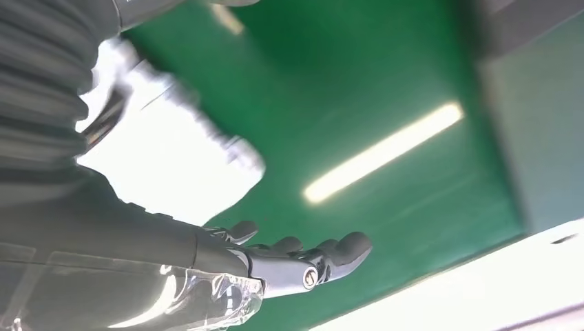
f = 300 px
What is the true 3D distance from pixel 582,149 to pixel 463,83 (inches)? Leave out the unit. 8.2
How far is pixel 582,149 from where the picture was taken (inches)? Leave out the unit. 15.8
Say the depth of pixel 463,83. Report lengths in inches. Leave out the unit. 13.9
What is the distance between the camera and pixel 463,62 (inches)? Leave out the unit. 13.3
